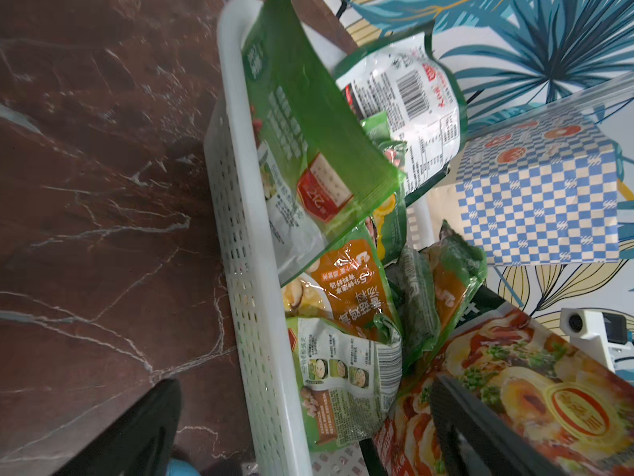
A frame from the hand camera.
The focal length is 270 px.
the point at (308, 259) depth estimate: 6 inches
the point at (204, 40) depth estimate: 10 inches
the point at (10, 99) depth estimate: 6 inches
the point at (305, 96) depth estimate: 4 inches
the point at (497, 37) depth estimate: 21 inches
